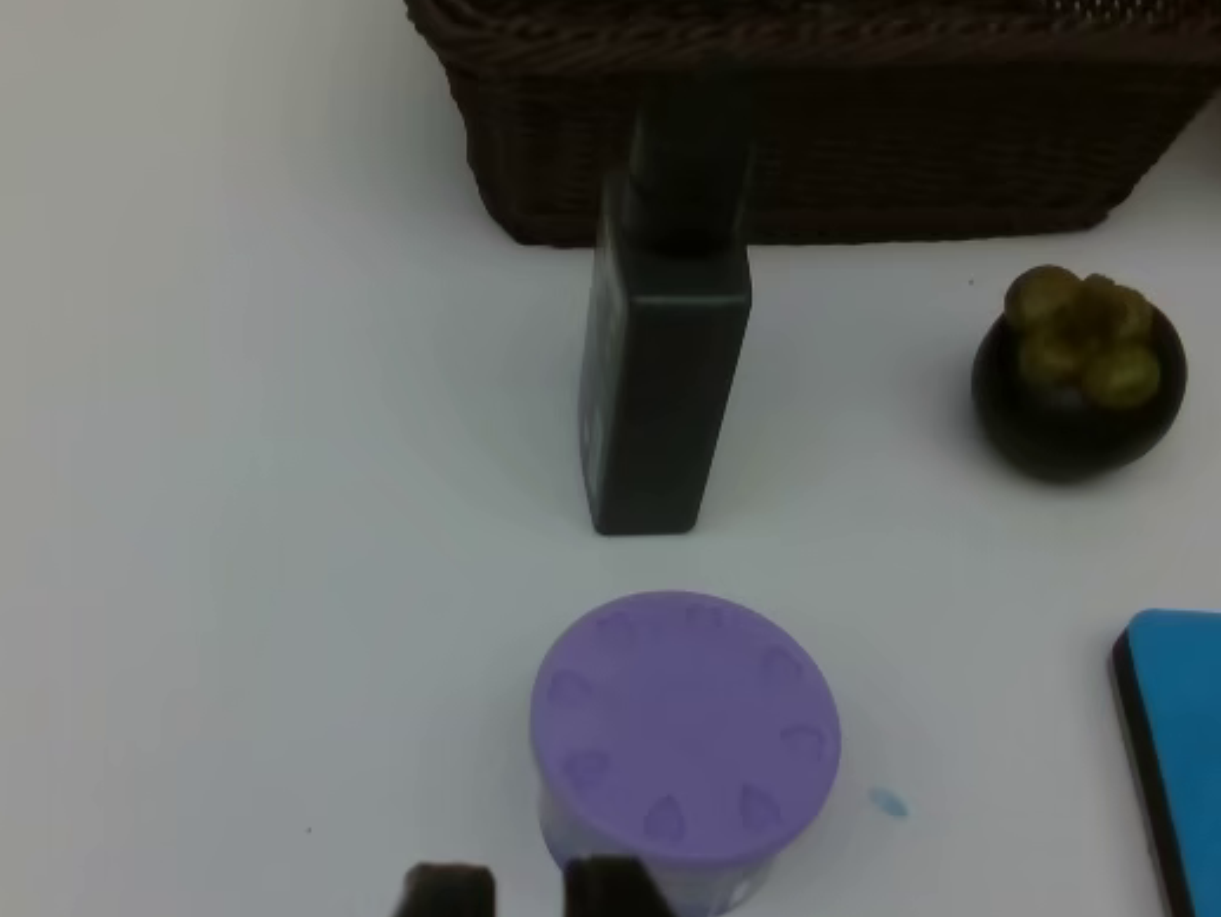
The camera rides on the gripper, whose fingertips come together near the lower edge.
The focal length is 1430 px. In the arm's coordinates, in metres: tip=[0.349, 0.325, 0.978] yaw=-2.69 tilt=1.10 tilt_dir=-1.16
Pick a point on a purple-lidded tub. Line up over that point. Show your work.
Purple-lidded tub: pixel (684, 727)
Where the gripper would land: below the image
Error right in the image ≈ 0.058 m
Error up in the image ≈ 0.136 m
Image right, in the arm's axes = (cos(yaw), sin(yaw)) = (cos(-2.69), sin(-2.69)) = (-0.900, -0.436)
Image up, in the arm's axes = (-sin(yaw), cos(yaw)) = (0.436, -0.900)
Move = error right * image right + error up * image up = 0.058 * (-0.900, -0.436) + 0.136 * (0.436, -0.900) = (0.007, -0.148) m
Target = tip + move = (0.349, 0.325) + (0.007, -0.148) = (0.356, 0.177) m
Distance to move = sqrt(0.007^2 + (-0.148)^2) = 0.148 m
Lined up already (within 0.02 m)? 0.148 >= 0.02, so no
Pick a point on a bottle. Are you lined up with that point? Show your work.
Bottle: pixel (670, 309)
Where the gripper would land: below the image
Error right in the image ≈ 0.054 m
Error up in the image ≈ 0.230 m
Image right, in the arm's axes = (cos(yaw), sin(yaw)) = (cos(-2.69), sin(-2.69)) = (-0.900, -0.436)
Image up, in the arm's axes = (-sin(yaw), cos(yaw)) = (0.436, -0.900)
Move = error right * image right + error up * image up = 0.054 * (-0.900, -0.436) + 0.230 * (0.436, -0.900) = (0.052, -0.231) m
Target = tip + move = (0.349, 0.325) + (0.052, -0.231) = (0.401, 0.094) m
Distance to move = sqrt(0.052^2 + (-0.231)^2) = 0.237 m
Lined up (within 0.02 m)? 0.237 >= 0.02, so no
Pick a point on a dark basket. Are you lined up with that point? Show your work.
Dark basket: pixel (920, 109)
Where the gripper would land: below the image
Error right in the image ≈ 0.148 m
Error up in the image ≈ 0.351 m
Image right, in the arm's axes = (cos(yaw), sin(yaw)) = (cos(-2.69), sin(-2.69)) = (-0.900, -0.436)
Image up, in the arm's axes = (-sin(yaw), cos(yaw)) = (0.436, -0.900)
Move = error right * image right + error up * image up = 0.148 * (-0.900, -0.436) + 0.351 * (0.436, -0.900) = (0.020, -0.380) m
Target = tip + move = (0.349, 0.325) + (0.020, -0.380) = (0.369, -0.055) m
Distance to move = sqrt(0.020^2 + (-0.380)^2) = 0.381 m
Lined up (within 0.02 m)? 0.381 >= 0.02, so no
